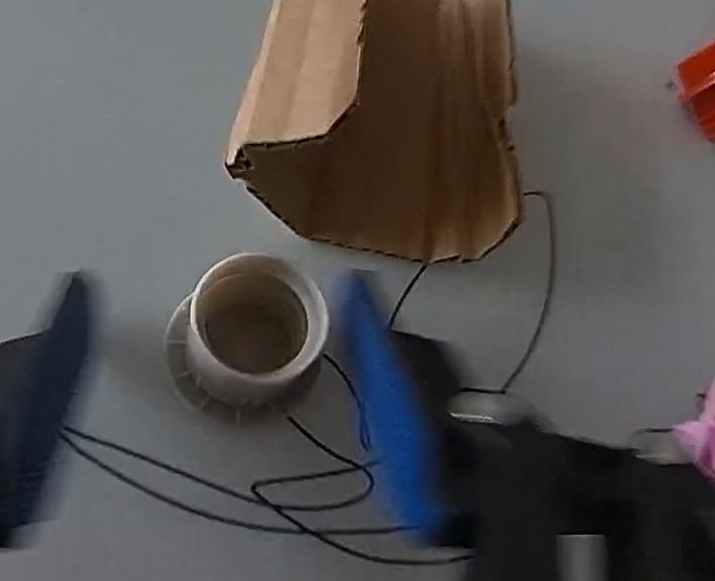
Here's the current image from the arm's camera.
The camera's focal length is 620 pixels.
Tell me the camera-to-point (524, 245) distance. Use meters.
Point (524, 245) sits about 0.171 metres away.
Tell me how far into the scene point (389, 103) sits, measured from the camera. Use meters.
Around 0.170 metres.
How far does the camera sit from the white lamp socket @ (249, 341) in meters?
0.130 metres or so.
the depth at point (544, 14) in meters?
Looks like 0.221 metres.
